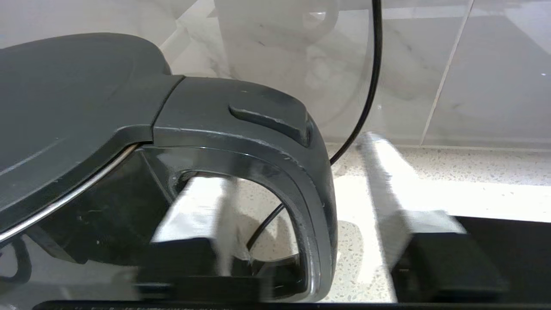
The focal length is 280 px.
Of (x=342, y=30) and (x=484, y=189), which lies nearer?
(x=342, y=30)

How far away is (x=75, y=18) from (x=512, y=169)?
521 millimetres

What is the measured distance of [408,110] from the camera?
1.042 ft

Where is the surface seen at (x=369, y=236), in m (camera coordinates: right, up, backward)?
(0.104, -0.082, -0.306)

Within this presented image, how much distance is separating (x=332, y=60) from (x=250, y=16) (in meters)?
0.092

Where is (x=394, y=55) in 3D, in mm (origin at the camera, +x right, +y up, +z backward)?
(120, 104, -277)

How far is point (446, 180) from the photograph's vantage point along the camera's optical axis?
346mm

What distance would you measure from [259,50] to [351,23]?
3.67 inches

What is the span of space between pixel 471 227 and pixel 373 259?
11.4 cm

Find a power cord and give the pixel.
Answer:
(368, 98)

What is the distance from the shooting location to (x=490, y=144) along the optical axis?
33.3 cm

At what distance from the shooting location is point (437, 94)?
0.299 meters

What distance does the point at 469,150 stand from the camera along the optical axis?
338 millimetres

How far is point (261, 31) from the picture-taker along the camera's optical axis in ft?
0.909

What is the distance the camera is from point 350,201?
0.338m

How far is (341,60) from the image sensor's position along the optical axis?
28.6 cm

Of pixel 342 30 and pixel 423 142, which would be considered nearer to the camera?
pixel 342 30
